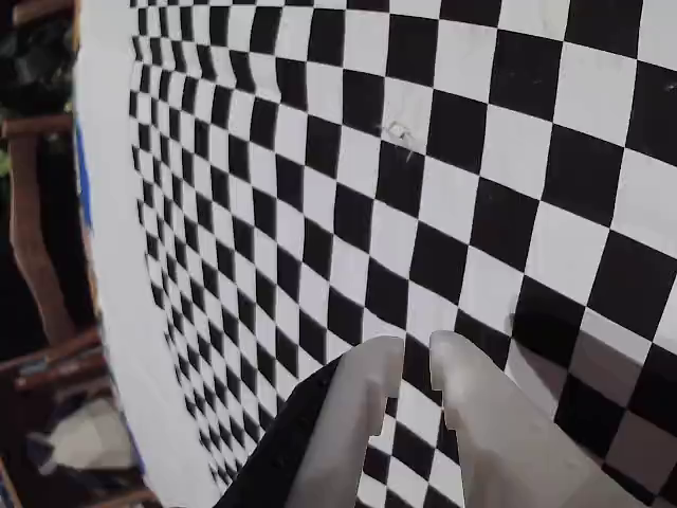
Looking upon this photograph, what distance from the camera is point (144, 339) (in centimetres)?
46.7

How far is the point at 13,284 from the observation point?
0.939 meters

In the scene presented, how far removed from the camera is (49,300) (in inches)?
28.04

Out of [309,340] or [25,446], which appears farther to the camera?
[25,446]

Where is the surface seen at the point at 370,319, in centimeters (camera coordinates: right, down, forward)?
(-0.3, 2.4, 20.2)

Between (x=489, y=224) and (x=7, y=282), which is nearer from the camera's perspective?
(x=489, y=224)

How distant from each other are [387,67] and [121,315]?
45.4 centimetres

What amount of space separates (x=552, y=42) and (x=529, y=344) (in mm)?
79

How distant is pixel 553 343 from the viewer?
0.144m

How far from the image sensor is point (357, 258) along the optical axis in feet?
0.656

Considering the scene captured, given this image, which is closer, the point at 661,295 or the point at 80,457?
the point at 661,295

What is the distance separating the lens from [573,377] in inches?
5.53

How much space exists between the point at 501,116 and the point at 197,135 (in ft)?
0.618

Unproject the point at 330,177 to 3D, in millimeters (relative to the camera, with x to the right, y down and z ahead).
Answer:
(-17, -25, 202)

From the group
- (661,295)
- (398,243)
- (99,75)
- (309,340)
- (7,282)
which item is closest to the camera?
(661,295)

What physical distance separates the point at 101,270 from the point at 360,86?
18.67 inches

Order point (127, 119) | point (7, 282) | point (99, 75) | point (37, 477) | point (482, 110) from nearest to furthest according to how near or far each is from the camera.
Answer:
point (482, 110) → point (127, 119) → point (99, 75) → point (7, 282) → point (37, 477)

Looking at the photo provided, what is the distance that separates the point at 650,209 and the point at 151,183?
32.3 centimetres

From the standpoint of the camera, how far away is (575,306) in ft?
0.446

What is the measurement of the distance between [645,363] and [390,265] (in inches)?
3.56

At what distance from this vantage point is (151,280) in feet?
1.321

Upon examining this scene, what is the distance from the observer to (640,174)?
0.377 feet

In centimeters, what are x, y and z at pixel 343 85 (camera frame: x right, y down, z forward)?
(-1.2, -5.4, 18.5)
